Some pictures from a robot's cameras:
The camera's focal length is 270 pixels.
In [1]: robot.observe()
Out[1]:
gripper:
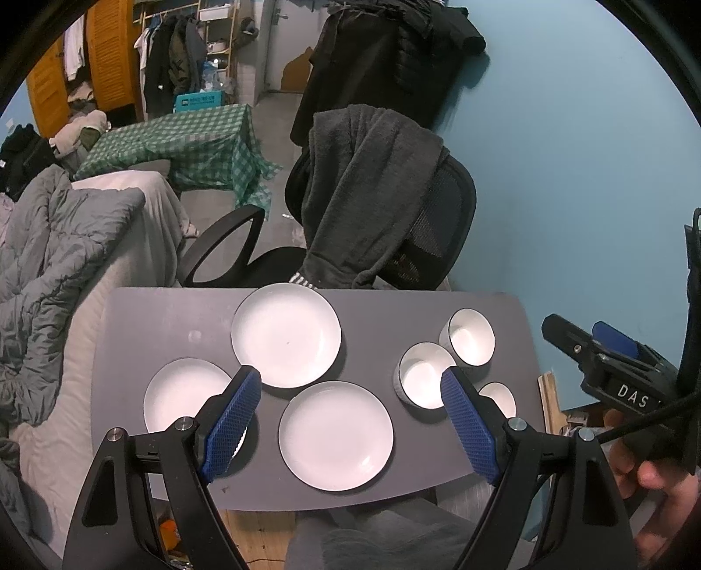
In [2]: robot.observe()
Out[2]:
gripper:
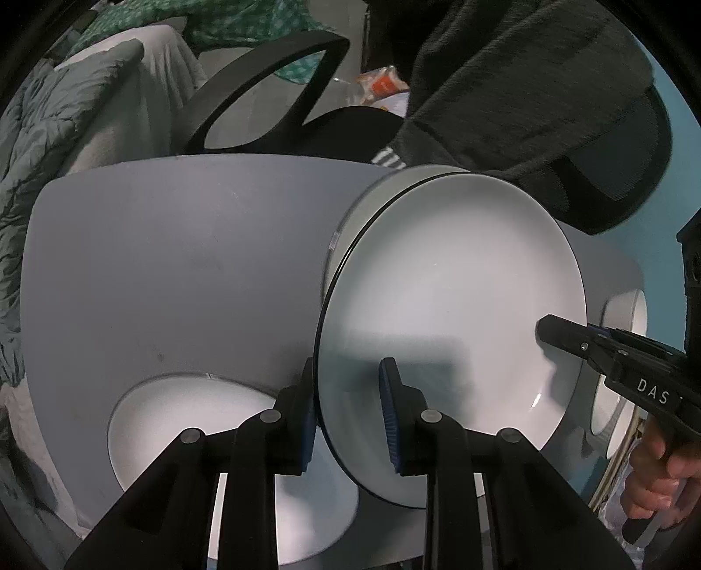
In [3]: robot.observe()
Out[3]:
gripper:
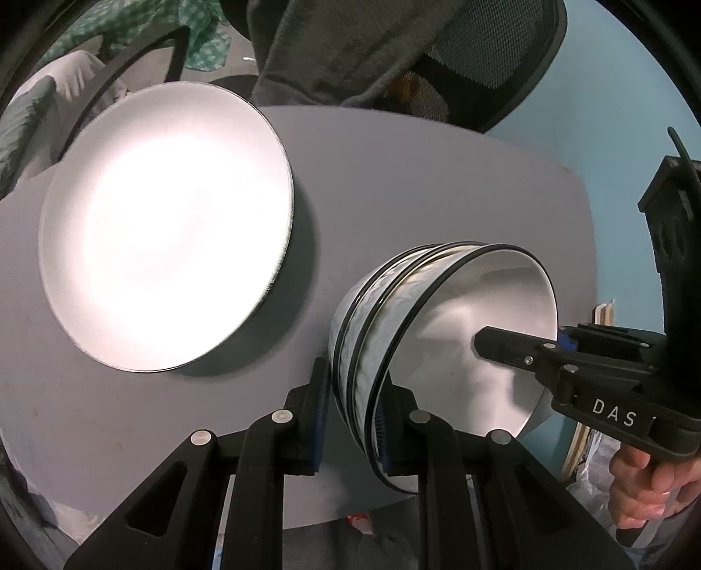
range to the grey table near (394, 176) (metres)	0.193
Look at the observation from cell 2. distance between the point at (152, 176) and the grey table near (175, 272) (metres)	0.075
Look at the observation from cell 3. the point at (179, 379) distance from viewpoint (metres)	0.157
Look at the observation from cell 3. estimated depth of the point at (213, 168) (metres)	0.141
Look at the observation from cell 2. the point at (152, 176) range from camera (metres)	0.138
